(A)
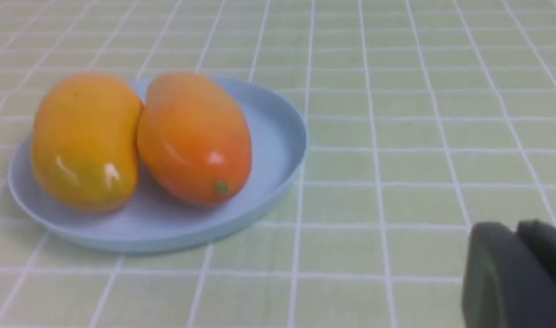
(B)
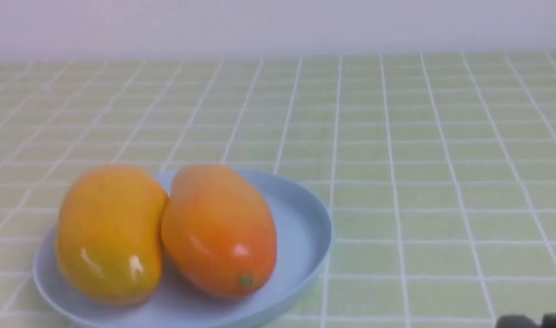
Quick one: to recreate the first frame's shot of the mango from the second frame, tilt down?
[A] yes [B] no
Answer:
A
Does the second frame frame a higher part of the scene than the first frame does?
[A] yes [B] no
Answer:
A
